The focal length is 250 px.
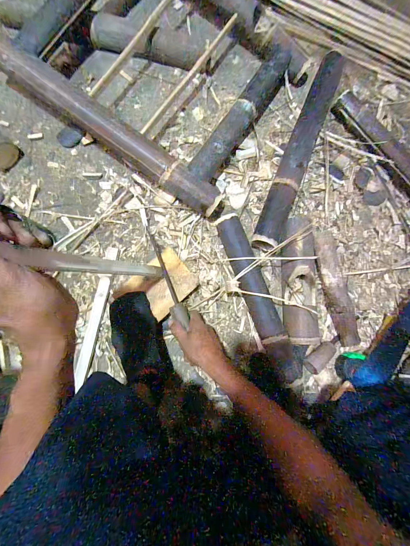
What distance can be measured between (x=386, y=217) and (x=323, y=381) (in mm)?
479

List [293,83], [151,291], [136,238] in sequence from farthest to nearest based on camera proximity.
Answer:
[293,83], [136,238], [151,291]

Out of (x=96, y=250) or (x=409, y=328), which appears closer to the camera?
(x=96, y=250)

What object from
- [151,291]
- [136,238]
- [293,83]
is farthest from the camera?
[293,83]

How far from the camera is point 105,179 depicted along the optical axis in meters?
0.606

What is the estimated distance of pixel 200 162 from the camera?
1.860 ft

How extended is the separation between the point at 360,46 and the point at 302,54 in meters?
0.268

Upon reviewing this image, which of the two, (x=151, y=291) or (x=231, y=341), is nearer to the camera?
(x=151, y=291)

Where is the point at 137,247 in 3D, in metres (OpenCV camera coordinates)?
(-0.163, -0.062, 0.603)

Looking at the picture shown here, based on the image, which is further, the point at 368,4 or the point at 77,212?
the point at 368,4

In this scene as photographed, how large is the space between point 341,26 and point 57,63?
2.635ft

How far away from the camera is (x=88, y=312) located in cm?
57.1

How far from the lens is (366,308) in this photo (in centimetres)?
66.8

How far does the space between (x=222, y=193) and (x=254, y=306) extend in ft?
0.966

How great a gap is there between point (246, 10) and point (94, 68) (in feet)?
1.336

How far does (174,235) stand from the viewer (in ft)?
2.022

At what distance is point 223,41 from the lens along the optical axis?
0.672m

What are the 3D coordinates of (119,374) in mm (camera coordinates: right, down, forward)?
(-193, 231, 570)

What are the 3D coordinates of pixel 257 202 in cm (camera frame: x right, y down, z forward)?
(13.5, -18.3, 65.1)

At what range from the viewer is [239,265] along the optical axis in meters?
0.618

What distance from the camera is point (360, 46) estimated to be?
2.478ft

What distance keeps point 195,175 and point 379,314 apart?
1.957ft

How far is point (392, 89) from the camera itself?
0.741 metres
